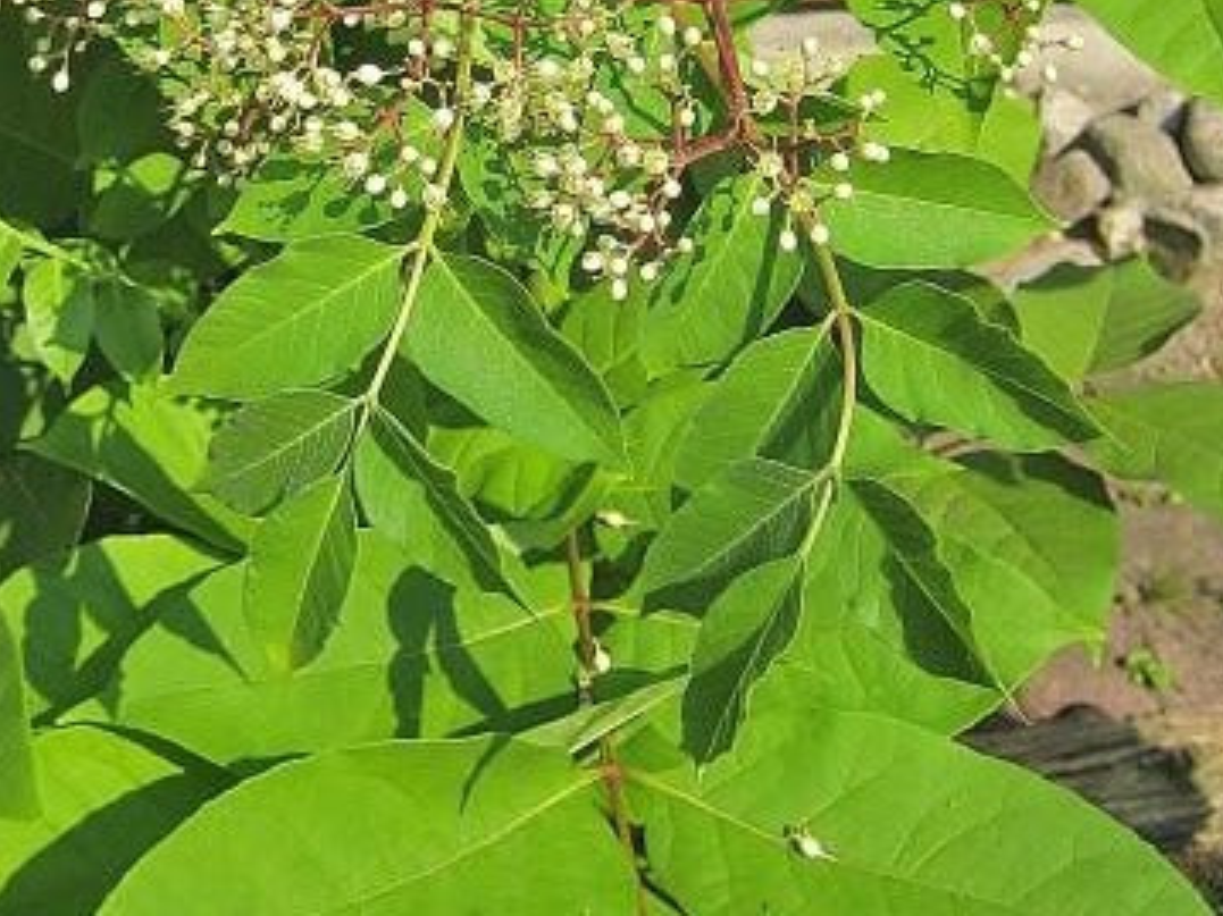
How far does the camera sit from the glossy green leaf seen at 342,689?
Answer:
It's about 117.5 cm away.
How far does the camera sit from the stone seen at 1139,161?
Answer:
It's about 207.6 cm away.
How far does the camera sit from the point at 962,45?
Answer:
It's about 109.9 cm away.
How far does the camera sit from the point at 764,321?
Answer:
It's about 109.9 cm away.
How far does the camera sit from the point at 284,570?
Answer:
It's about 105.1 cm away.
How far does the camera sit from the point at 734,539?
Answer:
It's about 104.9 cm away.
